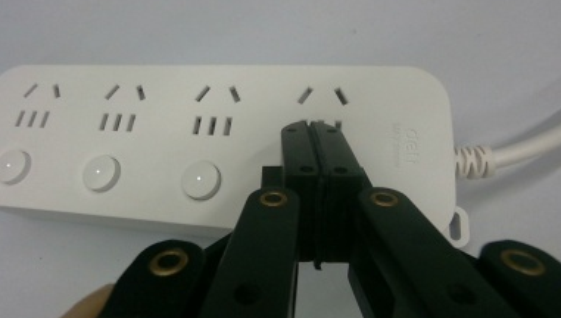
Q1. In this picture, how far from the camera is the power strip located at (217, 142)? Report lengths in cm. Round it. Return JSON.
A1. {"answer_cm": 13}

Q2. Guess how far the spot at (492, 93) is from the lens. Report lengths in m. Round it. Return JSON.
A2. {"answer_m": 0.15}

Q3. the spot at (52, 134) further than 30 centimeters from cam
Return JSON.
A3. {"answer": false}

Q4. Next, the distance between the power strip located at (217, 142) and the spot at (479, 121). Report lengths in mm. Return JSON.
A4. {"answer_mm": 116}

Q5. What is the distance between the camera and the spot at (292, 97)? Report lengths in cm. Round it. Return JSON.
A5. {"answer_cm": 13}

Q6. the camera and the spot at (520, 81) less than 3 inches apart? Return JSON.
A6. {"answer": false}

